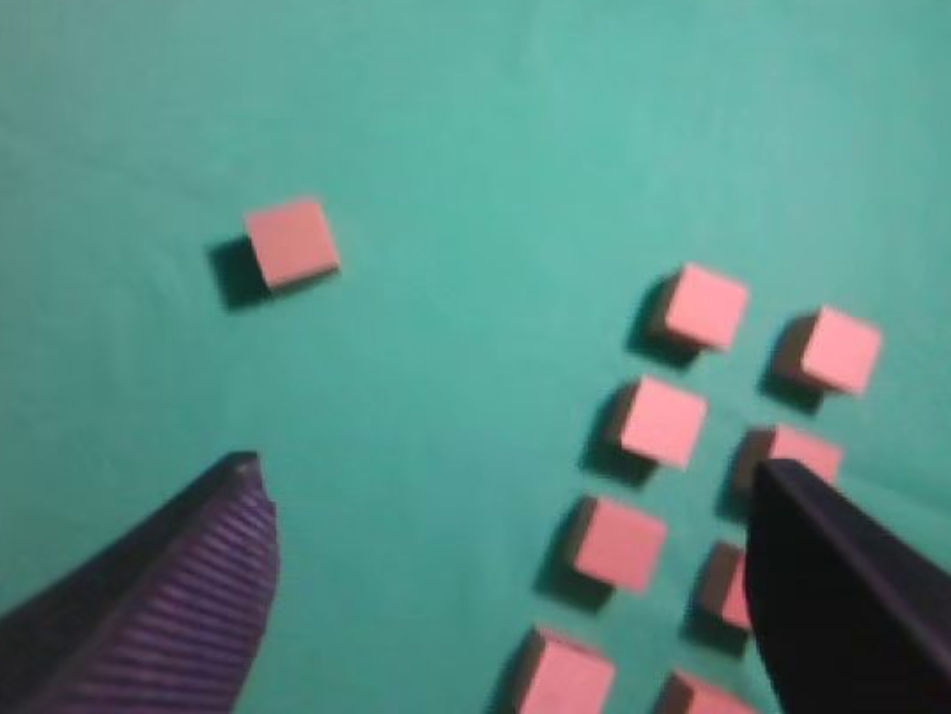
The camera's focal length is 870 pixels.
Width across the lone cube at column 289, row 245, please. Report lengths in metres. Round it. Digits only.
0.03
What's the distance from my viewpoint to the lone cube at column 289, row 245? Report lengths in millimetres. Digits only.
346
